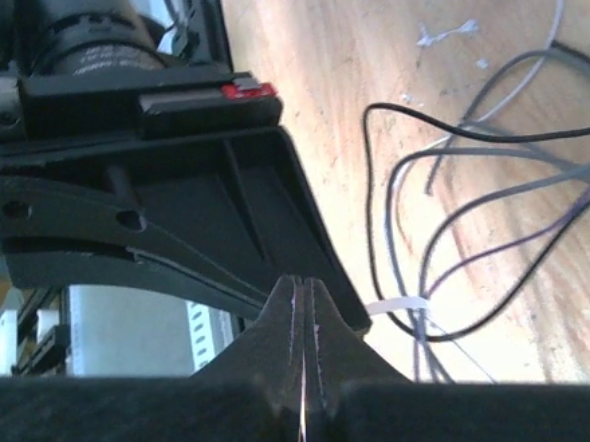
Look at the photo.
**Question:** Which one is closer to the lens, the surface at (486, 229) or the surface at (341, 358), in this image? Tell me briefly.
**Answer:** The surface at (341, 358) is closer to the camera.

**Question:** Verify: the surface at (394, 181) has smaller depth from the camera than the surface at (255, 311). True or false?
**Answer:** False

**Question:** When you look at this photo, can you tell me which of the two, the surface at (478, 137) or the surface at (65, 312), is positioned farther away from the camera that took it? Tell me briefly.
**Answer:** The surface at (65, 312), it's more distant.

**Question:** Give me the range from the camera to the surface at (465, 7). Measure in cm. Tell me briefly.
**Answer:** I'd estimate 27.6 cm.

